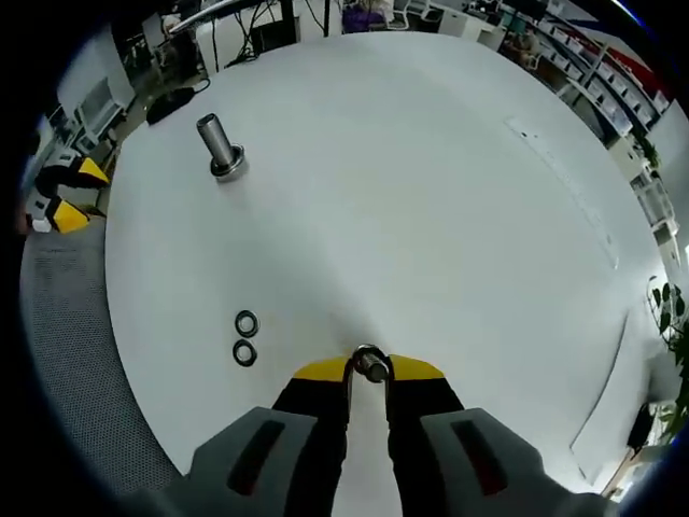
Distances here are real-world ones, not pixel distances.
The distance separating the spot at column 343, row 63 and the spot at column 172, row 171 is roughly 31.5 centimeters.
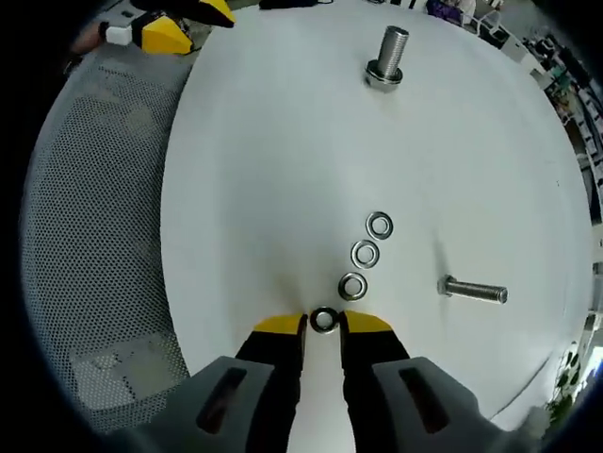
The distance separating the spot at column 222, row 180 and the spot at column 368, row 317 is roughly 13.6 centimeters.
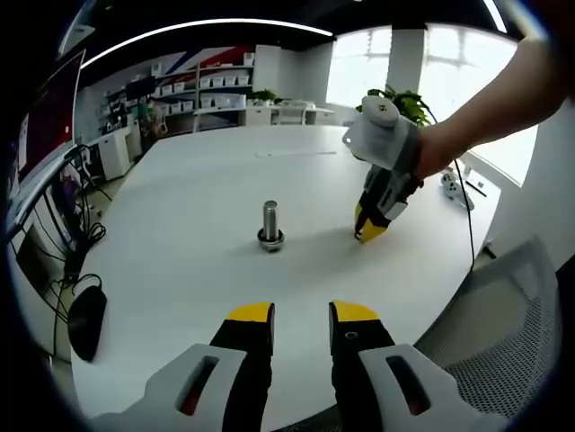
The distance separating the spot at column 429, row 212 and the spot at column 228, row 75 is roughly 526.7 centimeters.
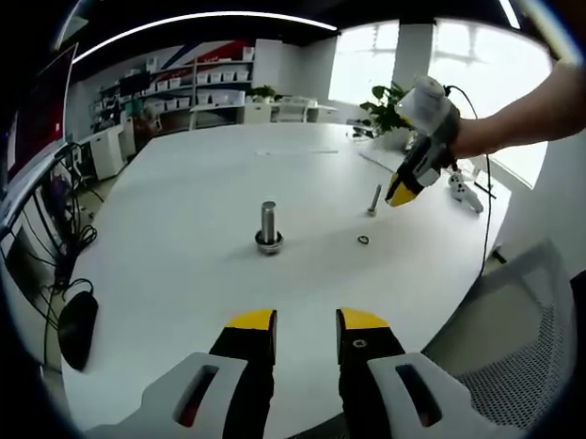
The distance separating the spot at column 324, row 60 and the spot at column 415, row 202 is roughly 473.5 centimeters.
